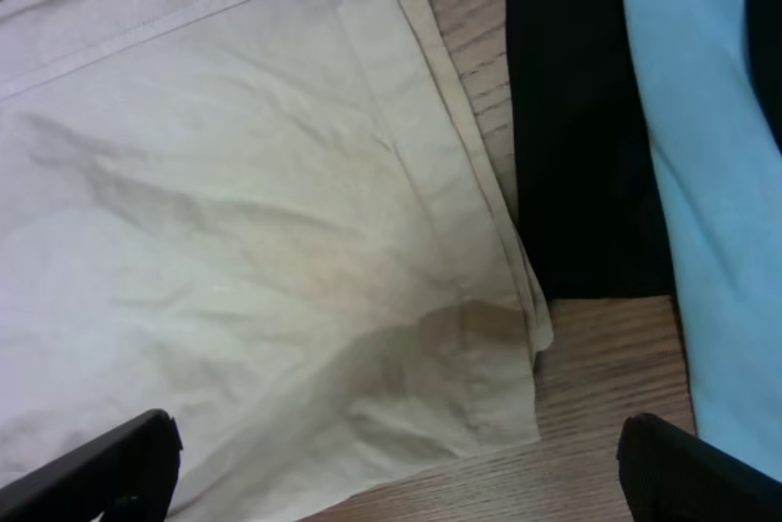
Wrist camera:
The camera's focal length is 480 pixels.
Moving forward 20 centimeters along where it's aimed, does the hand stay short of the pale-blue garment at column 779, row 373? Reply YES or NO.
NO
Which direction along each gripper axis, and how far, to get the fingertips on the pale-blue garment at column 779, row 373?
right: 16.1 centimeters, down: 5.4 centimeters, forward: 9.2 centimeters
